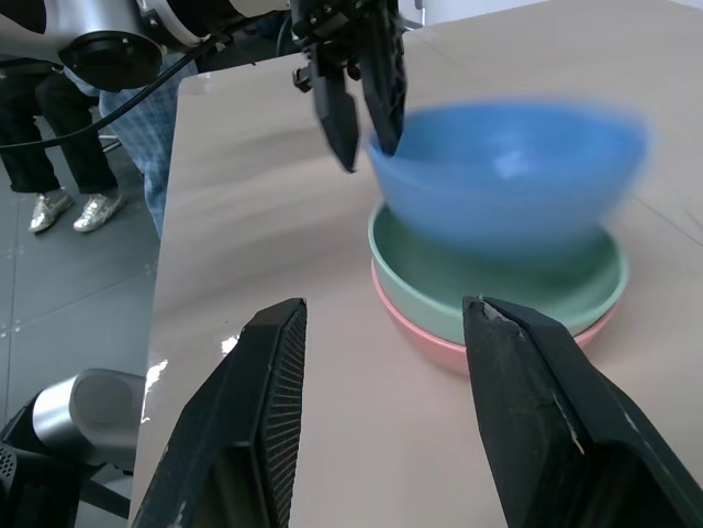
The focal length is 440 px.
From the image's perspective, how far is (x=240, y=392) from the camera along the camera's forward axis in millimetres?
65

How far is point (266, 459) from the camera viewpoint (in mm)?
61

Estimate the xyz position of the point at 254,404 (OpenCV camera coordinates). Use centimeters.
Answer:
(-1.3, 2.0, 6.3)

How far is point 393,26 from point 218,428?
0.221 metres

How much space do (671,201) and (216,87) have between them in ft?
1.982

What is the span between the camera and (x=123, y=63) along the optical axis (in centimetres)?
30.3

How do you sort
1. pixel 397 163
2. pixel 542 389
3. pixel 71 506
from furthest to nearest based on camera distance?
pixel 71 506, pixel 397 163, pixel 542 389

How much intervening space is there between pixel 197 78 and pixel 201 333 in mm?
558

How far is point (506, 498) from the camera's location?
0.237 feet

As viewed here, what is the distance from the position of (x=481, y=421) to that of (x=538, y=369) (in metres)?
0.028

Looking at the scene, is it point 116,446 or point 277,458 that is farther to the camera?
point 116,446

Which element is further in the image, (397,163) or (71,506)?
(71,506)

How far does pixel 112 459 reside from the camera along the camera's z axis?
0.389 m

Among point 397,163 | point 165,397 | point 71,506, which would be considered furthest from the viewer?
point 71,506

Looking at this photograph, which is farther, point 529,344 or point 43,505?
point 43,505

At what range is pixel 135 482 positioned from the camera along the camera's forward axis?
0.781 feet

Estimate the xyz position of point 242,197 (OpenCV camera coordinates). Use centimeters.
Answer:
(-10.2, -6.5, 42.5)

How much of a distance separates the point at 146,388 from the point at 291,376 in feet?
0.799

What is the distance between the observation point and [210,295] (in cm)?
33.5

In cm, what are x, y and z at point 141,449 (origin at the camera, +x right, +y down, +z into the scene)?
(-12.0, 10.9, 25.2)

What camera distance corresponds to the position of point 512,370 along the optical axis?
0.235 ft

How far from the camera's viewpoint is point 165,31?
0.305 m

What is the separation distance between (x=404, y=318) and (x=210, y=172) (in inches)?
12.89
